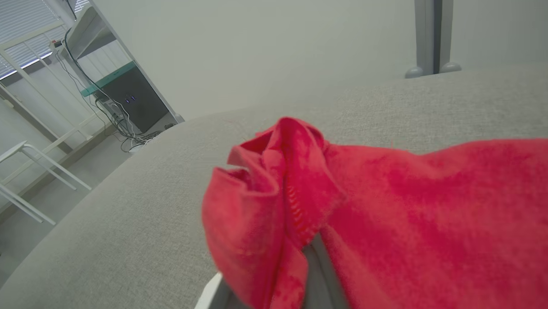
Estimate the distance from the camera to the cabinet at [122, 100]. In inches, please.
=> 69.7
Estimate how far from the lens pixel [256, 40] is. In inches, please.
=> 25.6
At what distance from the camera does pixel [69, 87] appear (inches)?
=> 86.5
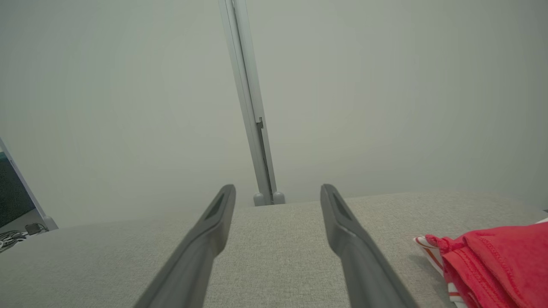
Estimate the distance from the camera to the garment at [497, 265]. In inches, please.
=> 6.6
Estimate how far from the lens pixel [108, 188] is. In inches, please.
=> 31.3
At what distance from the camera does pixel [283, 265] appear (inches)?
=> 10.1
